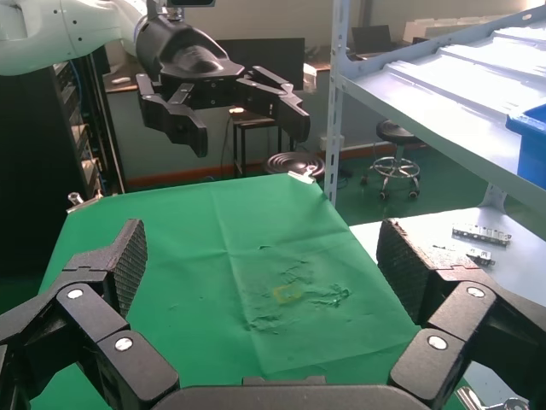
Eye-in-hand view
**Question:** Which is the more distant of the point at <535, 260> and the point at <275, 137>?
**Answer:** The point at <275, 137>

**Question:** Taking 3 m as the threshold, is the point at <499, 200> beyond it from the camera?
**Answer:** No

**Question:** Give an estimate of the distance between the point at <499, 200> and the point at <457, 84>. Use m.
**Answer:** 0.627 m

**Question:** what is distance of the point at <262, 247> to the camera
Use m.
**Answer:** 0.802 m

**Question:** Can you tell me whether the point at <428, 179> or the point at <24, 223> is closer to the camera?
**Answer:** The point at <24, 223>

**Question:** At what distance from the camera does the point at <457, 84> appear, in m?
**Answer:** 0.660 m

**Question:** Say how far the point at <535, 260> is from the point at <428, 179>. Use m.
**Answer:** 2.477 m

